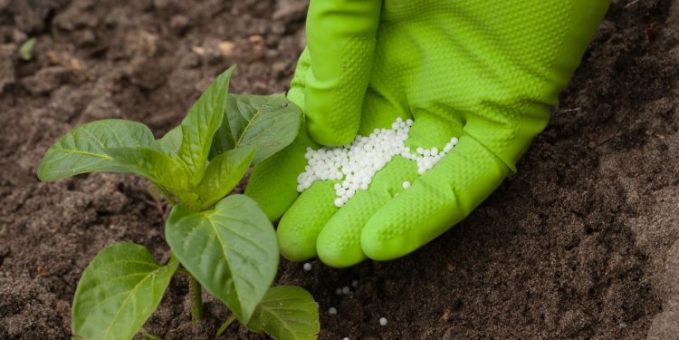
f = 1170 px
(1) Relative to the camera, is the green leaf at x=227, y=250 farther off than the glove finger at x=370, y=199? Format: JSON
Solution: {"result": false}
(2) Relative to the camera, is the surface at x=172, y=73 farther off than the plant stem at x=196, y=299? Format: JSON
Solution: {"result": true}
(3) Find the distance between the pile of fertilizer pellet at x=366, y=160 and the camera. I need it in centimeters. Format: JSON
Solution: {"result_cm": 58.6}
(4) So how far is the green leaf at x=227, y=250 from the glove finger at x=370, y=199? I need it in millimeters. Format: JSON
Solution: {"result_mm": 99}
